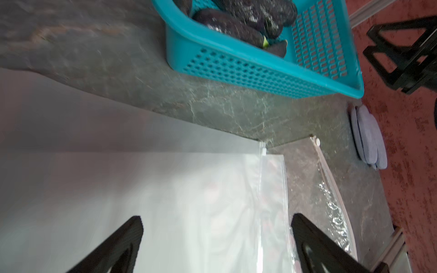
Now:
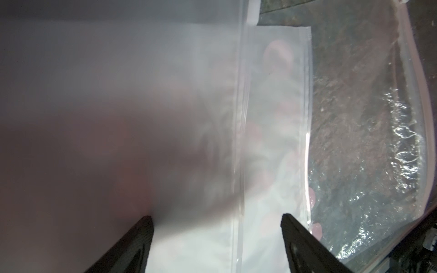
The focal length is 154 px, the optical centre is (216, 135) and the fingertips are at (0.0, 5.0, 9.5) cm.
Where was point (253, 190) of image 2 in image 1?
[264, 230]
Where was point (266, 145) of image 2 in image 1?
[269, 205]
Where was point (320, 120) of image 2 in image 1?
[291, 195]
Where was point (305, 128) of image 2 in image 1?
[285, 199]
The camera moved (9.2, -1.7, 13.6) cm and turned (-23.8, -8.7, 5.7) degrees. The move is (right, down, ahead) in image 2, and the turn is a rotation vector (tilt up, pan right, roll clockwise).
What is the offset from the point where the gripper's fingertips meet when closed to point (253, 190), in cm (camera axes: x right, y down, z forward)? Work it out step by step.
Same point in image 1: (264, 230)
Lens distortion: small, but non-square pixels can throw off triangulation
Depth ≈ 12.2 cm
Right of the camera ≈ 2.9 cm
Down from the camera ≈ 4.1 cm
Offset = (right, down, depth) - fingertips = (2.9, 4.1, 12.2) - (0.0, 5.0, 9.5) = (2.9, -0.9, 2.7) cm
Is that point where the fingertips would close? no
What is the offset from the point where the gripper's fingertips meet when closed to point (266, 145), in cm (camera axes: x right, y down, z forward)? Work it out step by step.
Same point in image 1: (269, 205)
Lens distortion: small
With the camera's turn undone = (269, 205) rotated by (23.8, 8.7, -5.7) degrees = (295, 132)
Shift in x = 295 - 266 = 29 px
Pixels from centre = 295 - 216 = 79 px
Depth = (focal length * move right - pixels from centre * move ahead) / shift = (154 * 9.2 - 79 * 13.6) / 29 = (1416.8 - 1074.4) / 29 = 342.4 / 29 = 11.8 cm
Right of the camera = (x - centre x) * depth / focal length = (266 - 216) * 11.8 / 154 = 3.8 cm
Down from the camera = (y - centre y) * depth / focal length = (145 - 135) * 11.8 / 154 = 0.8 cm
Offset = (right, down, depth) - fingertips = (3.8, 0.8, 11.8) - (0.0, 5.0, 9.5) = (3.8, -4.2, 2.3) cm
Is that point where the fingertips would close? no
